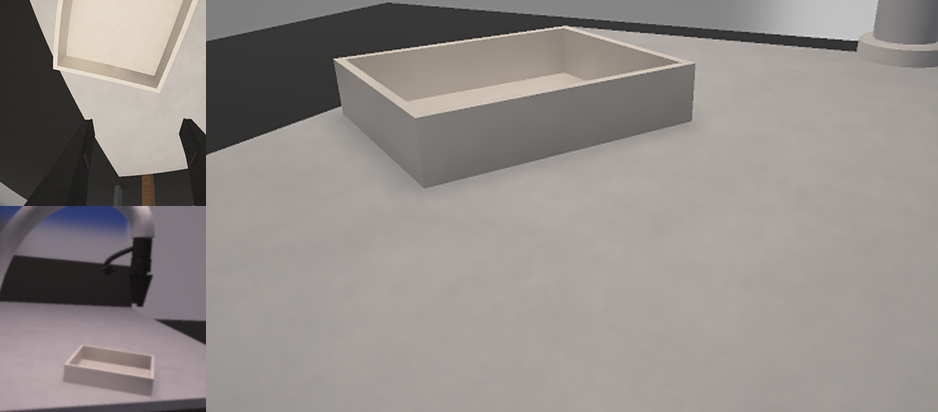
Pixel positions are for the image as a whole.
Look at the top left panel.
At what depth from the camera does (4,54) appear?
4.159ft

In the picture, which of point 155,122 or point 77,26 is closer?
point 77,26

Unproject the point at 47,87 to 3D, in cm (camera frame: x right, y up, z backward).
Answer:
(-49.8, 13.4, -143.2)

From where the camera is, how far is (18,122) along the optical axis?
1.836m

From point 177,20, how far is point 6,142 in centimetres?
265.5

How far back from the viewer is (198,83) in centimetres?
29.2

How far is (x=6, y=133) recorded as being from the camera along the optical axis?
2.041 meters

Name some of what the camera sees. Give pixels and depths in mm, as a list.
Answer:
- tray (120, 39): 264 mm

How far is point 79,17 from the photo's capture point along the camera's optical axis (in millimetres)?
250

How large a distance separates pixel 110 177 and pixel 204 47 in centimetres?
243.2

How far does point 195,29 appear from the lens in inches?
9.03

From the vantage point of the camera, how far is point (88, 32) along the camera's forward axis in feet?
0.869

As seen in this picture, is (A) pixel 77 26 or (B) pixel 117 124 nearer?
(A) pixel 77 26

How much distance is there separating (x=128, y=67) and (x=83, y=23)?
114 millimetres

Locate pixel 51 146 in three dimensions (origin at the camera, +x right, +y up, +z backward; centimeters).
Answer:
(-66.7, -54.8, -202.0)

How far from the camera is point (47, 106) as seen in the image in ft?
5.184

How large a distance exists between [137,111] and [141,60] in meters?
0.126
